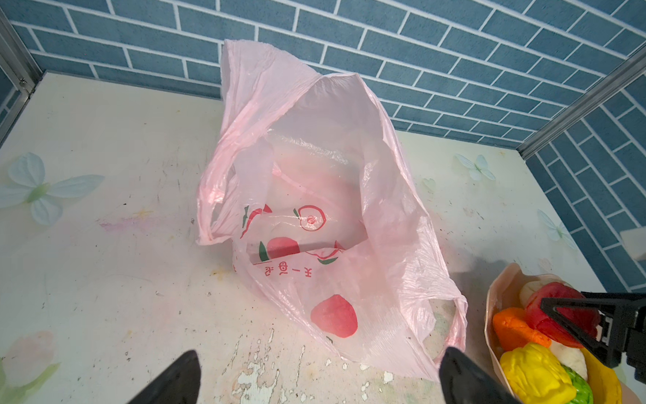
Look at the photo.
**Question:** Say whether the point at (136, 17) is located less than 0.2 m from the camera that shot this. Answer in JSON.
**Answer:** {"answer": false}

**Question:** Say whether the point at (361, 62) is located less than 0.3 m from the camera that shot this. Answer in JSON.
**Answer:** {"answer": false}

**Question:** Say whether the point at (583, 125) is located less than 1 m from the camera that shot this. Answer in JSON.
**Answer:** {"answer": true}

**Question:** Say whether the point at (79, 317) is located less than 0.6 m from the camera that shot this. Answer in JSON.
**Answer:** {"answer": true}

**Question:** Say whether the point at (470, 254) is located less than 0.9 m from the camera that shot this. Answer in JSON.
**Answer:** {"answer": true}

**Question:** Say whether the point at (119, 241) is located less than 0.26 m from the camera that shot this. Answer in JSON.
**Answer:** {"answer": false}

**Question:** What's the distance from my viewpoint to the point at (579, 79) (metres)? Answer in JSON.
**Answer:** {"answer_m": 0.629}

**Question:** Quick check: how far is the point at (136, 17) from the point at (583, 125) (metres)? Answer in JSON.
**Answer:** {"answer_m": 1.032}

